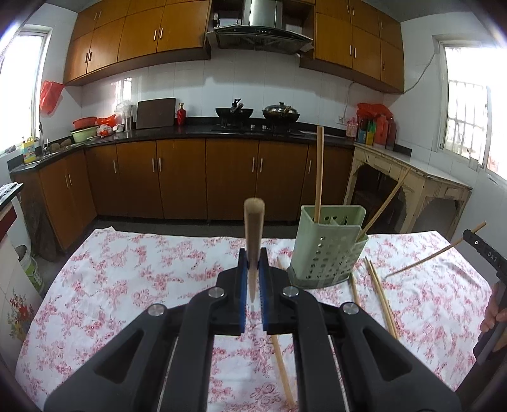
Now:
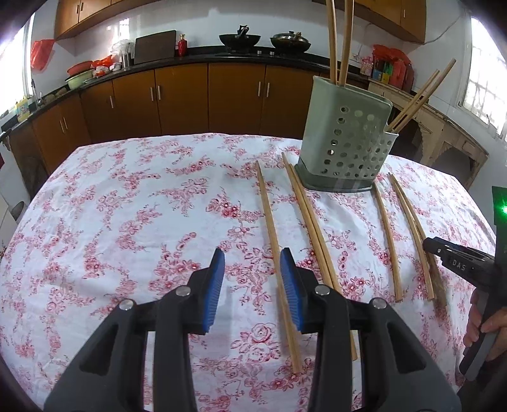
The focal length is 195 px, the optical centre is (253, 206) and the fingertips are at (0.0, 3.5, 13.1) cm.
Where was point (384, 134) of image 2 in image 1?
[355, 245]
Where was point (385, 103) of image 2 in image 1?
[355, 226]
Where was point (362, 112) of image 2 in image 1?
[336, 237]
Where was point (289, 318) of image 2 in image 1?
[284, 373]
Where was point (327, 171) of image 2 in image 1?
[311, 277]
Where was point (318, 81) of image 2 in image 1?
[304, 214]
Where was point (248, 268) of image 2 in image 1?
[257, 351]
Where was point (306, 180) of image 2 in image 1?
[295, 283]
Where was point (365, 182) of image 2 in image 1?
[343, 275]
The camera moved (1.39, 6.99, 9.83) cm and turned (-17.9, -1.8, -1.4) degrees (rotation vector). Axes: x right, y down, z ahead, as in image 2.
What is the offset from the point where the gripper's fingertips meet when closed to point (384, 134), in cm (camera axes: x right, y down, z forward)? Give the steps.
In image 1: (355, 245)
Lens distortion: too large to triangulate
Depth by eye ≈ 19.5 cm
Right of the camera ≈ 16.8 cm
Down from the camera ≈ -9.2 cm
From the fingertips = (right, down, depth) - fingertips = (16.8, -9.2, 19.5) - (0.0, 3.5, 13.1) = (16.8, -12.7, 6.4) cm
If I closed now, would that point be between the fingertips? no
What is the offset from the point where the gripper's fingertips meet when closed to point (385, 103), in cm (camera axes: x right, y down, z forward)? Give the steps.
In image 1: (355, 226)
Lens distortion: too large to triangulate
Depth by eye ≈ 16.1 cm
Right of the camera ≈ 15.2 cm
Down from the camera ≈ -11.8 cm
From the fingertips = (right, down, depth) - fingertips = (15.2, -11.8, 16.1) - (0.0, 3.5, 13.1) = (15.2, -15.3, 3.0) cm
If I closed now, would that point be between the fingertips? no
